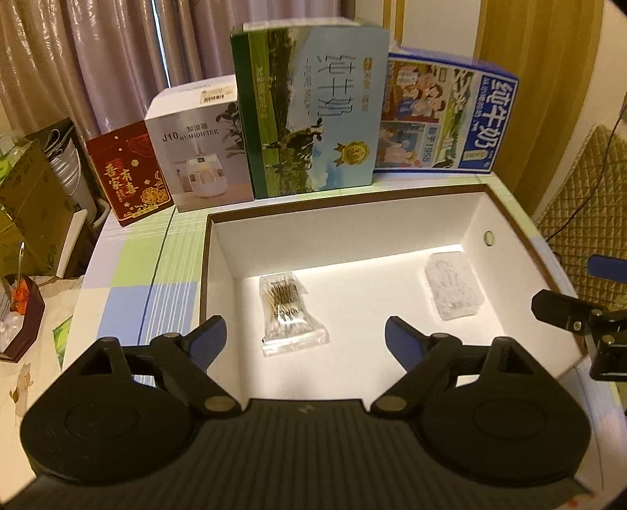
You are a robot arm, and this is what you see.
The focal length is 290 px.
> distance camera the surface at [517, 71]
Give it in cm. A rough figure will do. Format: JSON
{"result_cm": 44}
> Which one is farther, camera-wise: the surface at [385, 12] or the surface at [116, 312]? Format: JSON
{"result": "surface at [385, 12]"}
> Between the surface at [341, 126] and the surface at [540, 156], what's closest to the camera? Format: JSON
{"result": "surface at [341, 126]"}
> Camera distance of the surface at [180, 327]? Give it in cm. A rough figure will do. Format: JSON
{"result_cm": 33}
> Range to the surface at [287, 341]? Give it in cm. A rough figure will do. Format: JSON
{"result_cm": 31}
